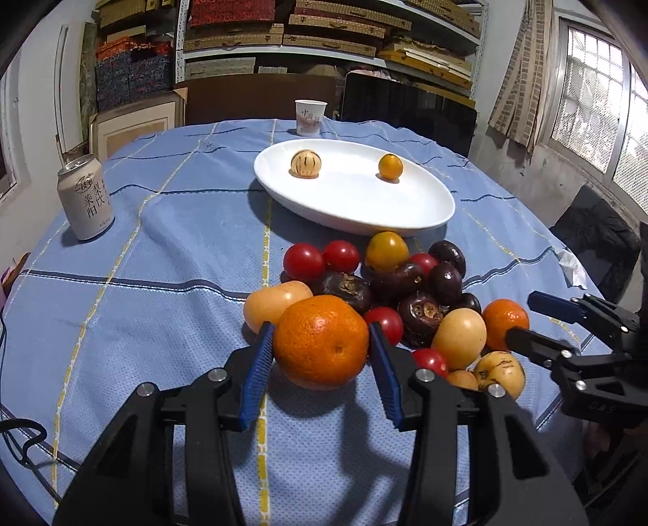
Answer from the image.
Which is farther away in this picture, the spot at column 260, row 243 or the spot at column 345, row 101? -> the spot at column 345, row 101
Checking: how far is the spot at column 420, row 281 from my camera right now? -> 0.166 m
Estimate how far from the lens the spot at column 514, row 171 is. -> 1.183 m
Estimate the camera's range to the spot at column 207, row 394. -> 0.063 m
How far back from the lens is the spot at column 363, row 61? -> 1.068 m
Could you estimate how far the spot at column 424, row 85 is from the camera? -> 1.164 m
What distance separates the spot at column 207, row 394 from the spot at column 420, row 281? -> 0.150 m
